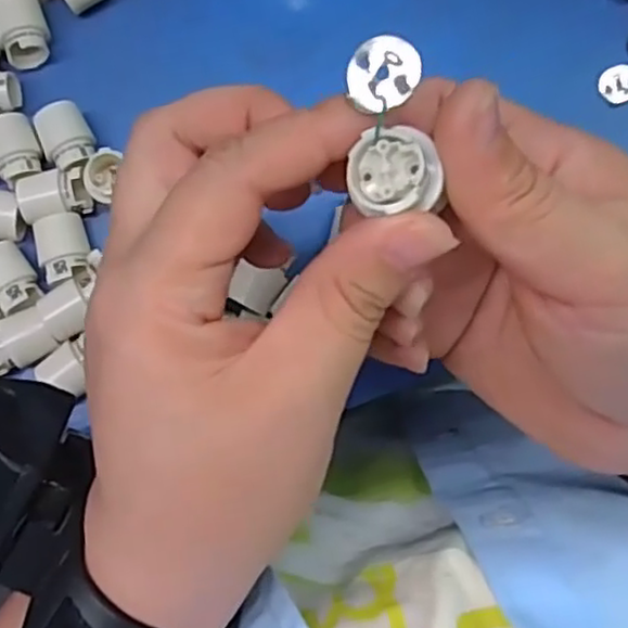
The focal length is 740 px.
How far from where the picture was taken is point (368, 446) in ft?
1.02

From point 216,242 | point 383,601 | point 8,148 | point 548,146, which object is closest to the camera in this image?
point 216,242

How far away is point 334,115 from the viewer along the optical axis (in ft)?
0.53

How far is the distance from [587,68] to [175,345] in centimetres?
26.9

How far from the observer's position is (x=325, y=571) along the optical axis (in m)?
0.24

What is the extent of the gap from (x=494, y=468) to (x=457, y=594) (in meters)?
0.08

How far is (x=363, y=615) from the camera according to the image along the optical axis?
0.662 ft

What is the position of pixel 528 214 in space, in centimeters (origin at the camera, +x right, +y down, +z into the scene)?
(4.6, -2.2, 16.4)

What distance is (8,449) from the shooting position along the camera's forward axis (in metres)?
0.18

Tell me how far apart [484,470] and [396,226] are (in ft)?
0.48

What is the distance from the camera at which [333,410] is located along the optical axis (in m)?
0.17

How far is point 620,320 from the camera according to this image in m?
0.17

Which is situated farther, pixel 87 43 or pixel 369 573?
pixel 87 43

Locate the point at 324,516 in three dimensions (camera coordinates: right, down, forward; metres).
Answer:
(0.003, 0.073, 0.274)

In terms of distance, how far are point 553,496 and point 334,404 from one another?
0.10 m

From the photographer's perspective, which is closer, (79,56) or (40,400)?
(40,400)

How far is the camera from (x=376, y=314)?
0.17 m

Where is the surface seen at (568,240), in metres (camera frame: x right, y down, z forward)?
(0.055, -0.016, 0.165)

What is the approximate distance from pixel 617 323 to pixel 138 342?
0.10 metres

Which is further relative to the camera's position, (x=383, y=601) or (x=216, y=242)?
(x=383, y=601)

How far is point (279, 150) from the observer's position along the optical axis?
0.16 meters

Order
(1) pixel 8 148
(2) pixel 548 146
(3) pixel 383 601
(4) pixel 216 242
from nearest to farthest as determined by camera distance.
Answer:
(4) pixel 216 242
(2) pixel 548 146
(3) pixel 383 601
(1) pixel 8 148
